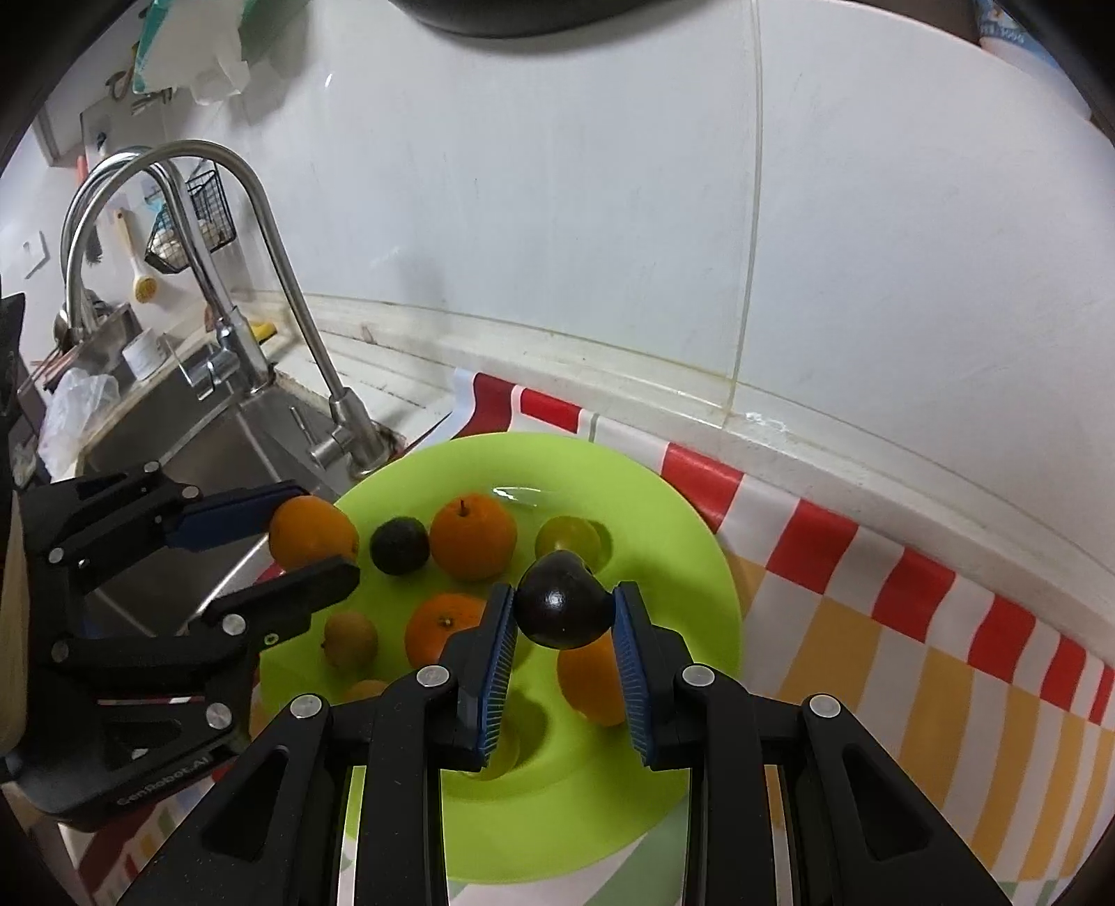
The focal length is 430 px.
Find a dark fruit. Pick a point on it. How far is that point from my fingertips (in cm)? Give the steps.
Where the fingertips would meet: at (567, 597), depth: about 12.9 cm
Dark fruit: at (563, 608), depth: about 10.6 cm
Forward = object depth - fingertip depth = 10.6 - 12.9 = -2.3 cm
Right of the fingertips: about -0.1 cm
Down from the fingertips: about -0.4 cm
Straight-line distance = sqrt(forward^2 + right^2 + down^2) = sqrt((-2.3)^2 + (-0.1)^2 + (-0.4)^2) = 2.3 cm
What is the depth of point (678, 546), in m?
0.18
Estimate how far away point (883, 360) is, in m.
0.14
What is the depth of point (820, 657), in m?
0.15
